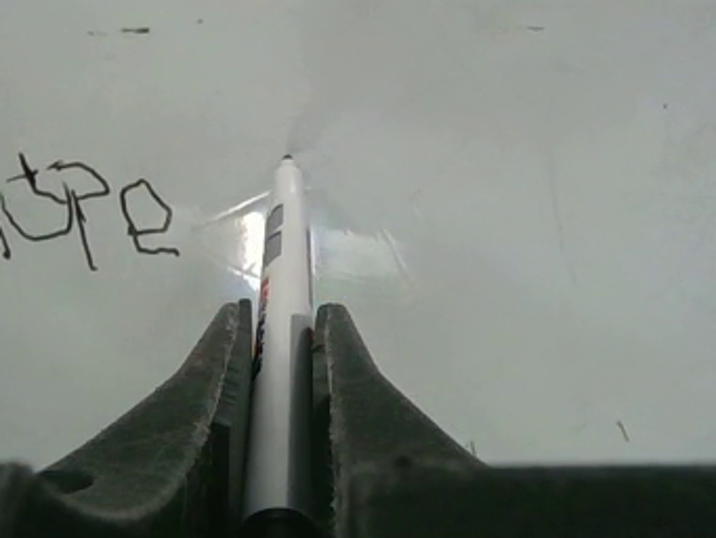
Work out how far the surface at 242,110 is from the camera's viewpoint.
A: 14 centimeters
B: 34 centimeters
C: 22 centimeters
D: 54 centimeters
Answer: C
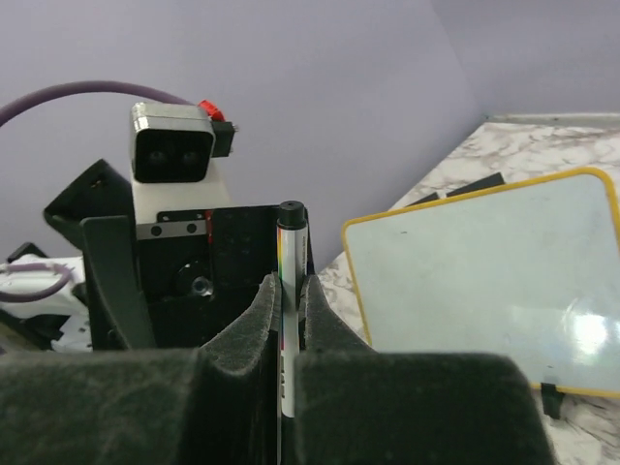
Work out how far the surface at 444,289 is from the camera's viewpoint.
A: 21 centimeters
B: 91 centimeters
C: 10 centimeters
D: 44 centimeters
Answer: D
